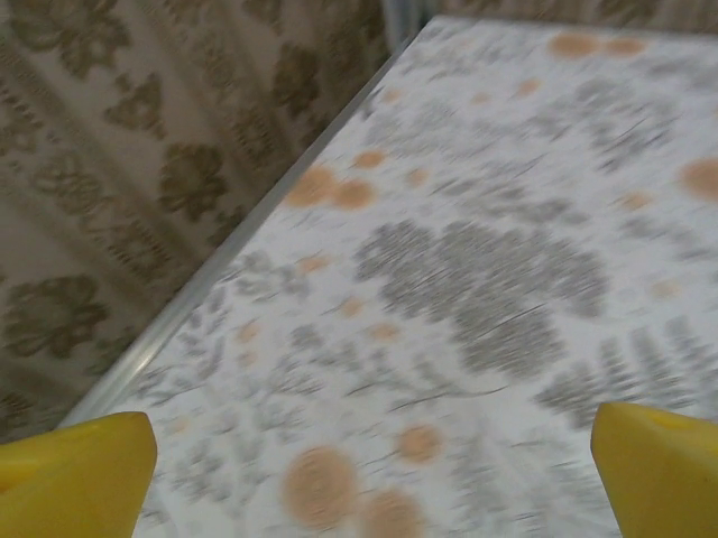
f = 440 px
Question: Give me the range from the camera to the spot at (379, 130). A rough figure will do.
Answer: 370 mm

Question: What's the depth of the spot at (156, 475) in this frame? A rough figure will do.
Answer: 243 mm

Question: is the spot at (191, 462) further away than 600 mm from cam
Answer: nope

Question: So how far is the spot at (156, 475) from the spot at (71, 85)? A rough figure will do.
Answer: 235 mm

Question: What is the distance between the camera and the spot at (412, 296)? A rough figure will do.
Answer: 274 mm

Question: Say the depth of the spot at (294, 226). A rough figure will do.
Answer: 328 mm

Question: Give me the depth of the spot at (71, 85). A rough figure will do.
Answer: 260 mm

